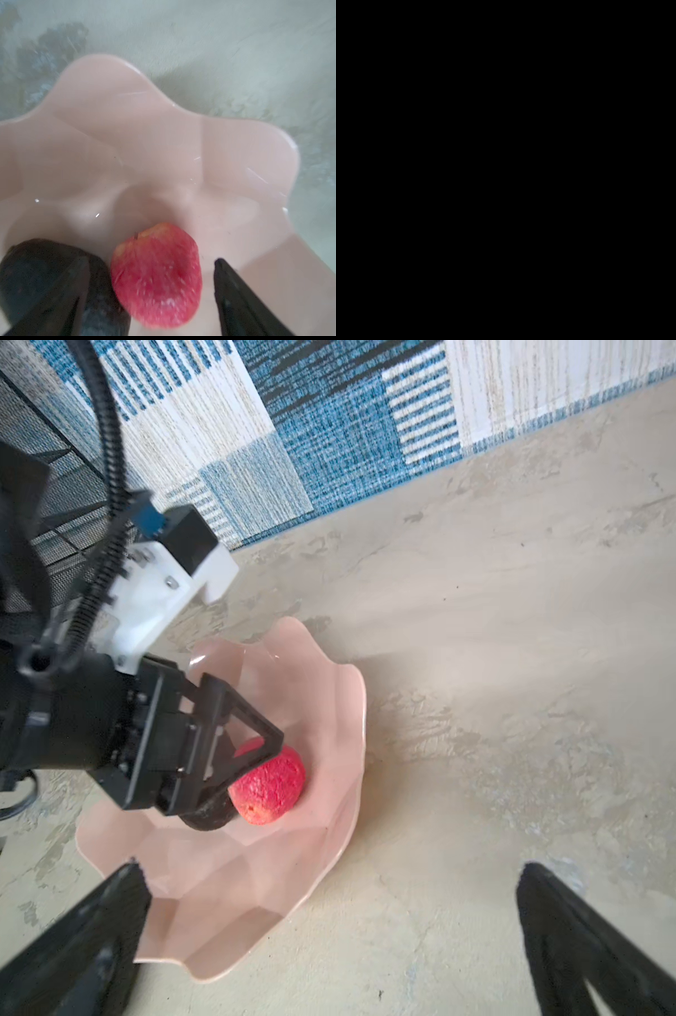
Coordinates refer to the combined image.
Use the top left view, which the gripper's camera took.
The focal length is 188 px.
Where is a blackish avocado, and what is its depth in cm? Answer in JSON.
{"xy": [27, 279], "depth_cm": 10.5}
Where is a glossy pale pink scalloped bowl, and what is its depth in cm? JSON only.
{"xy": [152, 131], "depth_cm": 11.6}
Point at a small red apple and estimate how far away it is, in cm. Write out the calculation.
Position in the image: (154, 276)
Edge pixels: (111, 282), (200, 271)
Apparent span = sqrt((200 - 111)**2 + (282 - 271)**2) = 90 px
Physical span ~ 5.6 cm
Depth = focal length * physical span / apparent span = 188 * 5.6 / 90 = 11.7 cm
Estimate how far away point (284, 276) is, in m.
0.121
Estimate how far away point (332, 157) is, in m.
0.169
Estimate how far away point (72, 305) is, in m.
0.077
